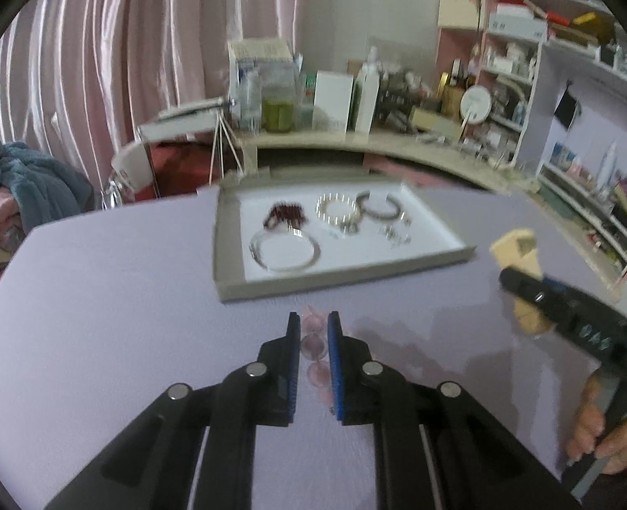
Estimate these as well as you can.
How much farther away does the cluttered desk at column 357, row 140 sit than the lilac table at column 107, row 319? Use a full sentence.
Along the optical axis, the cluttered desk at column 357, row 140 lies beyond the lilac table at column 107, row 319 by 0.500 m.

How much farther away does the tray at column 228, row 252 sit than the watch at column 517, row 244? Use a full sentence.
Along the optical axis, the tray at column 228, row 252 lies beyond the watch at column 517, row 244 by 0.119 m.

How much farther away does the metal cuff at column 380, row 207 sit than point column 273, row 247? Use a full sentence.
Along the optical axis, the metal cuff at column 380, row 207 lies beyond point column 273, row 247 by 0.083 m.

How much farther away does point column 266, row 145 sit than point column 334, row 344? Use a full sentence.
Along the optical axis, point column 266, row 145 lies beyond point column 334, row 344 by 0.506 m.

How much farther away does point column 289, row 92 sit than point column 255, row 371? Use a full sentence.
Along the optical axis, point column 289, row 92 lies beyond point column 255, row 371 by 0.547 m.

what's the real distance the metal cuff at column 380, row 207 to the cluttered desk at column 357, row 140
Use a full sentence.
Measured point to point, the metal cuff at column 380, row 207 and the cluttered desk at column 357, row 140 are 0.417 m apart.

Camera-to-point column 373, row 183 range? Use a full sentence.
From the lens, point column 373, row 183 is about 0.395 m away.

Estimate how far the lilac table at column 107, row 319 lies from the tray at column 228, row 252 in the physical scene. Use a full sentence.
The straight-line distance between the tray at column 228, row 252 and the lilac table at column 107, row 319 is 0.152 m.

